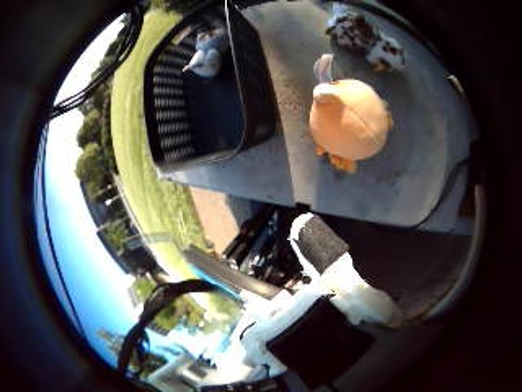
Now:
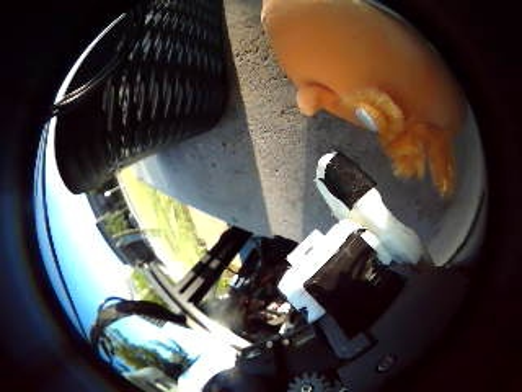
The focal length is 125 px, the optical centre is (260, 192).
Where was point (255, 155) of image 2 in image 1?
[288, 156]
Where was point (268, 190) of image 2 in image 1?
[294, 173]
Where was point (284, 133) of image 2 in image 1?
[303, 145]
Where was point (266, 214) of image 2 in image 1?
[292, 189]
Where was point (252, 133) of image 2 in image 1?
[287, 145]
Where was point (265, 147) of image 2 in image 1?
[294, 152]
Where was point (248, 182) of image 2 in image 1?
[283, 170]
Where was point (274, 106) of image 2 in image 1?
[299, 133]
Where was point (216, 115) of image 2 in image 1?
[271, 135]
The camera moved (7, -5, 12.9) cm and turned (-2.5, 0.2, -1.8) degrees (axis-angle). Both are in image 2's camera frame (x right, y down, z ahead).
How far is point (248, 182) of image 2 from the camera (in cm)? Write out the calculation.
In image 1: (283, 170)
Lens distortion: small
Corrected for the turn = (283, 170) rotated by (2.5, -0.2, 1.8) degrees = (284, 165)
Parallax in x = 284 - 248 = 36 px
Pixels from centre = 284 - 260 = 24 px
Depth = (focal length · move right - pixels from centre · move ahead) / parallax = (125 · 7 - 24 · 12.9) / 36 = (875 - 309.6) / 36 = 565.4 / 36 = 15.7 cm
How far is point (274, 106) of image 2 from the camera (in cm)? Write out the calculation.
In image 1: (299, 133)
Lens distortion: too large to triangulate
Depth by eye ≈ 9.9 cm
